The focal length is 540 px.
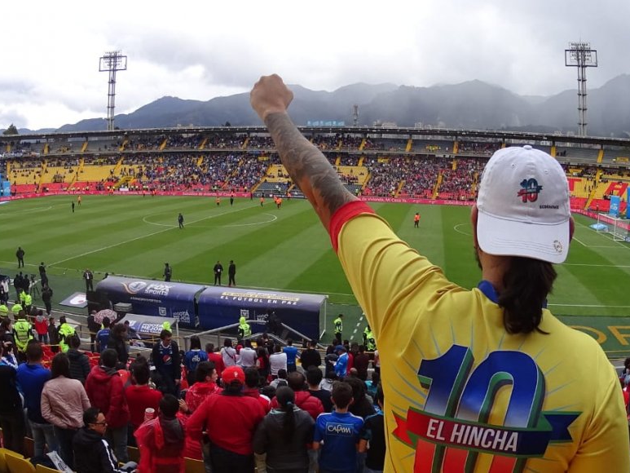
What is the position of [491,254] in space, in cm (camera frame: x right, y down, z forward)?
(53, 5, 159)

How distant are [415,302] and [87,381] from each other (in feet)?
20.0

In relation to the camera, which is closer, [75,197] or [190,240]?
[190,240]

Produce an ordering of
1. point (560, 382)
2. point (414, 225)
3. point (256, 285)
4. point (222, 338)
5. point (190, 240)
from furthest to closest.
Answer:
point (414, 225) > point (190, 240) > point (256, 285) > point (222, 338) > point (560, 382)

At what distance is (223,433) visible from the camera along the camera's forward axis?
5.11m

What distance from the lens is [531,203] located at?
158 cm

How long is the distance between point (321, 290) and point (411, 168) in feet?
163

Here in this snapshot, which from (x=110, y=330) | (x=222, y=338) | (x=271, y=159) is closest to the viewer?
(x=110, y=330)

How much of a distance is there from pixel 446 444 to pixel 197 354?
998 centimetres

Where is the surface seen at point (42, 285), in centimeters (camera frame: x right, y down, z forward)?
(-1173, 213, 2340)

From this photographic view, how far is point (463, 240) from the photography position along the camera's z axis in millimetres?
35337

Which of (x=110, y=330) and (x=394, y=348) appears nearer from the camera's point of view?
(x=394, y=348)

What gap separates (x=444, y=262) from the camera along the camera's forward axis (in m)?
29.2

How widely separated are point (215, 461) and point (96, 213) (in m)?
45.8

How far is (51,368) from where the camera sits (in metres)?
6.31

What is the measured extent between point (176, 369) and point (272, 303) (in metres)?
8.28

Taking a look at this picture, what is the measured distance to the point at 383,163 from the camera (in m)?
73.2

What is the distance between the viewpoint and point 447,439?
5.01ft

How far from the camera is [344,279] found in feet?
88.2

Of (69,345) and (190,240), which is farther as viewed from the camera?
(190,240)

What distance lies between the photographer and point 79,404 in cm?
612

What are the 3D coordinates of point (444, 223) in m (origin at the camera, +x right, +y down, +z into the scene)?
(10.33, -1.00, 42.42)

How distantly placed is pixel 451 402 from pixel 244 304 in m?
17.8
